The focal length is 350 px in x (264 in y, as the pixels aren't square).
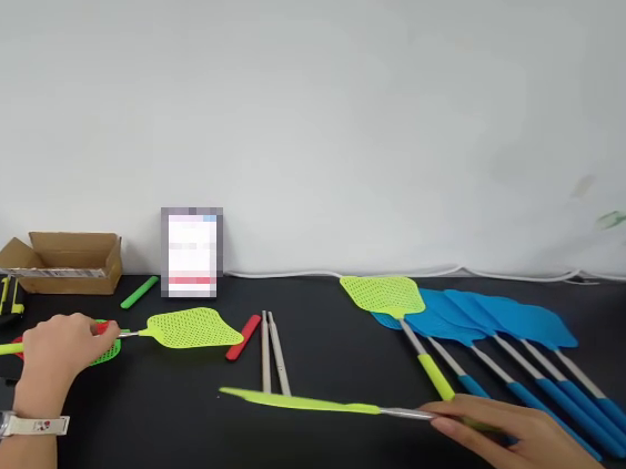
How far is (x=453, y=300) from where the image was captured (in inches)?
22.39

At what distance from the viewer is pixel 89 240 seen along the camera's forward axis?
46.0cm

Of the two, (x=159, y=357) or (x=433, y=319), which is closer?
(x=159, y=357)

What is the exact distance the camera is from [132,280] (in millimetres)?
493

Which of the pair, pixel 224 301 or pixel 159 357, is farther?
pixel 224 301

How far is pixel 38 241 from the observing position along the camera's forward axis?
1.435ft

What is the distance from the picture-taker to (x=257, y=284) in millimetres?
540

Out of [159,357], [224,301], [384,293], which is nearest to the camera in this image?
[159,357]

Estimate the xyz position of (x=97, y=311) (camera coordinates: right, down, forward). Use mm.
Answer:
(-279, 131, 401)

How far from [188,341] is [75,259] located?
28.8cm

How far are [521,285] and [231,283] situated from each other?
0.497m

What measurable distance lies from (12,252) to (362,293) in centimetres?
51.5

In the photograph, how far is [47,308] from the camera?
383mm

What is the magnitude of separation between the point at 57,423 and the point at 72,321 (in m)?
0.121

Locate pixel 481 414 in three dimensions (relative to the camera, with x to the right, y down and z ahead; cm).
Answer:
(12.5, 18.3, 29.5)

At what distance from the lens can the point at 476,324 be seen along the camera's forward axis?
52.2 centimetres

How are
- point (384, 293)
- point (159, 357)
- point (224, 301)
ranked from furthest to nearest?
point (384, 293) → point (224, 301) → point (159, 357)

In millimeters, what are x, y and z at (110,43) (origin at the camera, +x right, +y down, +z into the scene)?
(-221, -278, 395)

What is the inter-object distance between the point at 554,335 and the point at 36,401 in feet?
1.958

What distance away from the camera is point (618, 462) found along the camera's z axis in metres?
0.357

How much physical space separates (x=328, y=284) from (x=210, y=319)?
21.1 centimetres

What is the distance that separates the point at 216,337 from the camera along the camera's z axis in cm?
37.6

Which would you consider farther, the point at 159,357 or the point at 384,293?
the point at 384,293
